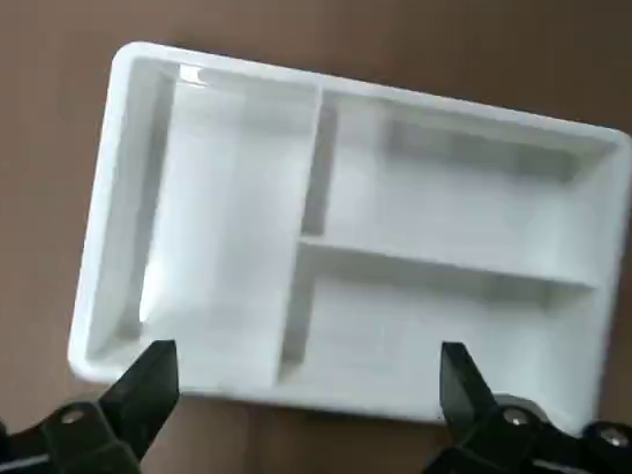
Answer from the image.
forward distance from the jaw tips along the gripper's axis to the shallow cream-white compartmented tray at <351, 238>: 7.5 cm
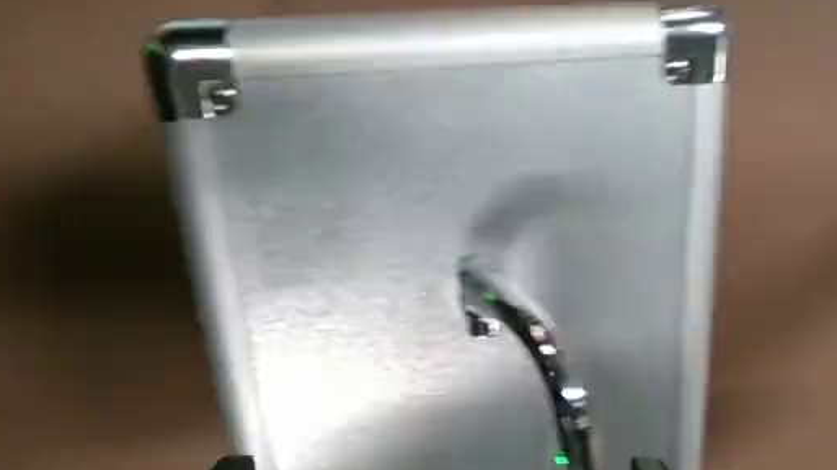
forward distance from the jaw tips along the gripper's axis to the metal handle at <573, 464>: 0.9 cm
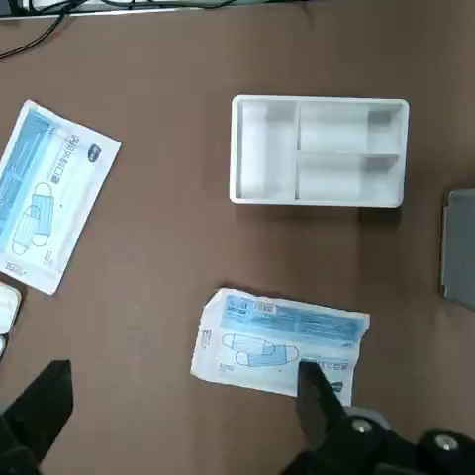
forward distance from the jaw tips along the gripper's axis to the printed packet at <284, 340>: 39.1 cm
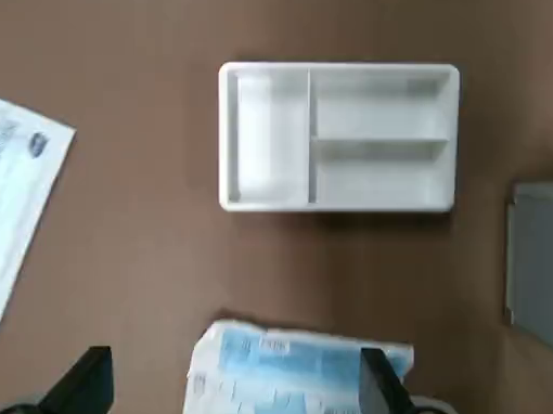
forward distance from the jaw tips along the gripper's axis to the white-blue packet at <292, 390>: 28.8 cm
